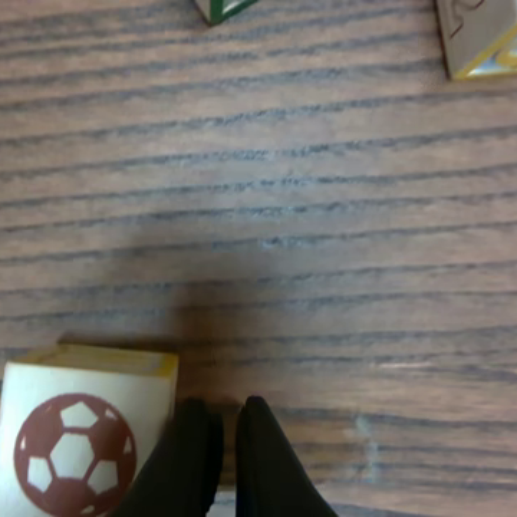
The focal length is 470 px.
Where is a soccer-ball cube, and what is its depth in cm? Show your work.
Location: (75, 454)
Edge pixels: (15, 455), (135, 455)
Apparent span = 135 - 15 = 120 px
Actual span ≈ 2.2 cm
Depth = focal length × actual span / apparent span = 470 × 2.2 / 120 = 8.6 cm
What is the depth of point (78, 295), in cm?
11.2
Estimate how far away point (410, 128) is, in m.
0.115
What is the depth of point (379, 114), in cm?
11.6
